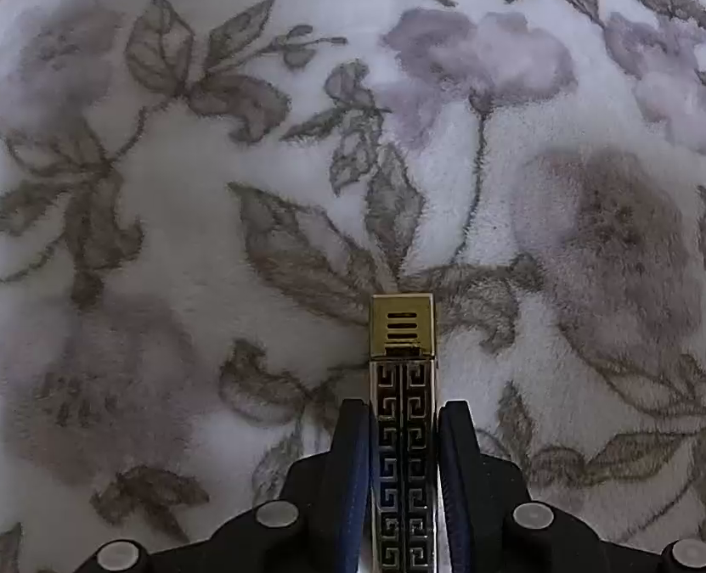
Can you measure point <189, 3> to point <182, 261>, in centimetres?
9.8 centimetres
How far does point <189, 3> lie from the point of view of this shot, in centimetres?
16.3 centimetres, roughly.
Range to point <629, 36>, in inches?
6.5 inches or so.
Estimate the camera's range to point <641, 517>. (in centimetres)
Around 12.9 centimetres.
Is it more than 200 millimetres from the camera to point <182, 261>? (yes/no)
no
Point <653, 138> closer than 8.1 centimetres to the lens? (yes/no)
no
